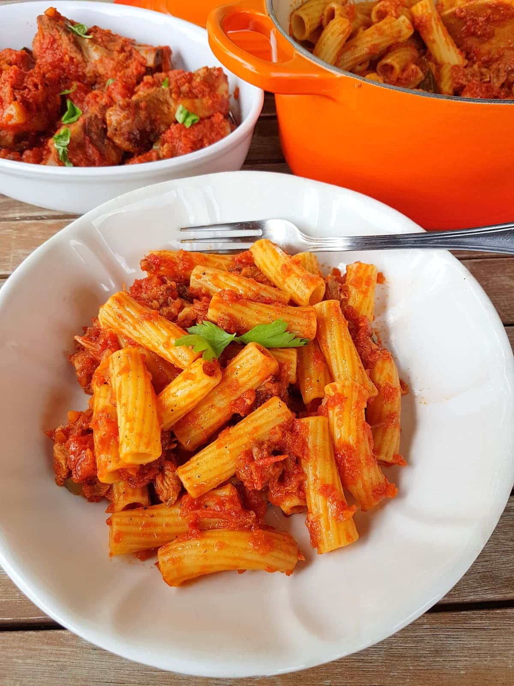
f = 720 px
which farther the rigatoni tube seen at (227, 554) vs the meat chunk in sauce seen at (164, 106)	the meat chunk in sauce
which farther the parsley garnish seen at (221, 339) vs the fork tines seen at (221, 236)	the fork tines
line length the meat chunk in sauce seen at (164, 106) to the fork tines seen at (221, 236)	10.2 centimetres
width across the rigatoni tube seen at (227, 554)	1.5 centimetres
